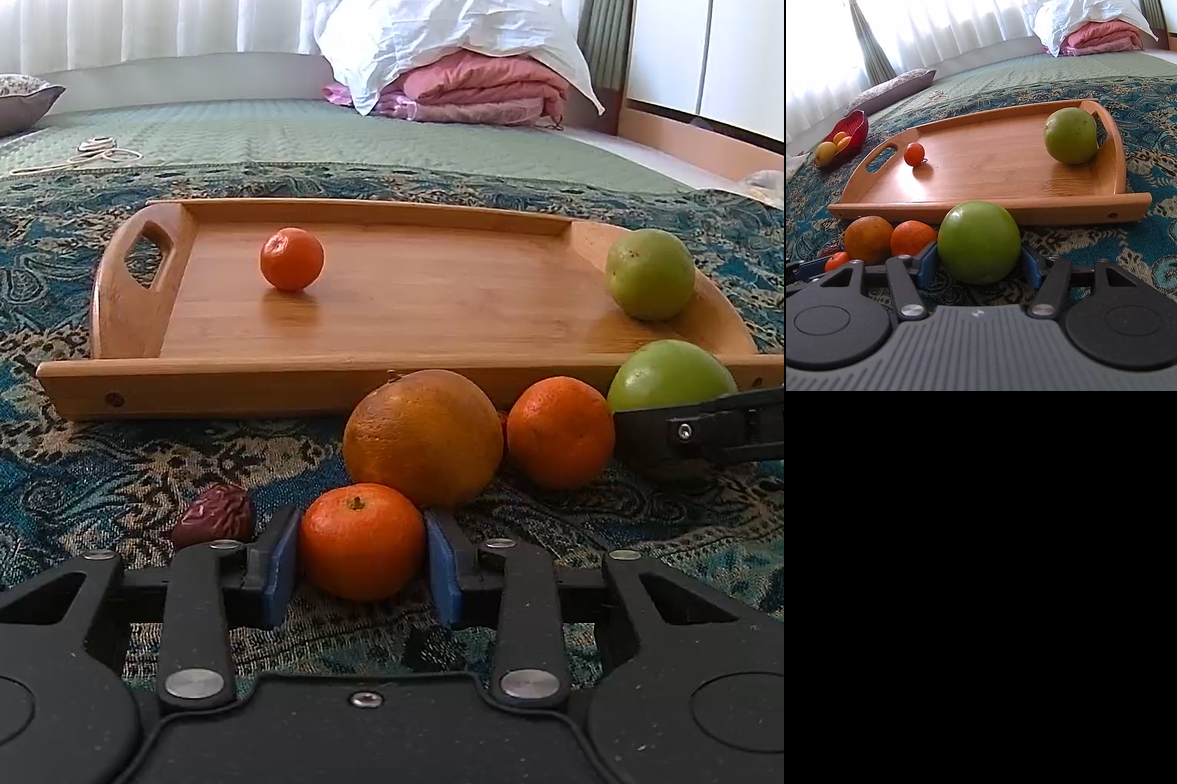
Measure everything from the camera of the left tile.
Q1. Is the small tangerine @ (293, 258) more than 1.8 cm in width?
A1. yes

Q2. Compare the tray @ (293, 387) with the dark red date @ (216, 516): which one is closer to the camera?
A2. dark red date

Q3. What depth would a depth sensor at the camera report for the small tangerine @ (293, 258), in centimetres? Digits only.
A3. 29.9

